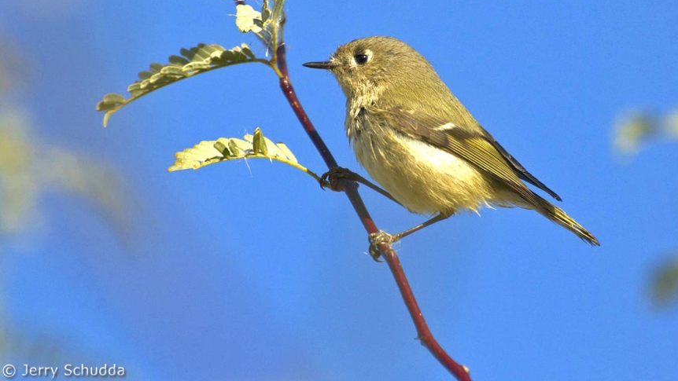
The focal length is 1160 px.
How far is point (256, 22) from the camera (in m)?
0.235
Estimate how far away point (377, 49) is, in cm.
36.4
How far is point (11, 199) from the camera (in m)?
0.216
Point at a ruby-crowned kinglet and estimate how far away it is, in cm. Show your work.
Pixel: (427, 137)
Opposite edges: (330, 57), (597, 243)
Apparent size = √((597 − 330)² + (243 − 57)²) = 325 px
True size ≈ 9.3 cm
Depth = focal length × true size / apparent size = 1160 × 9.3 / 325 = 33.2 cm
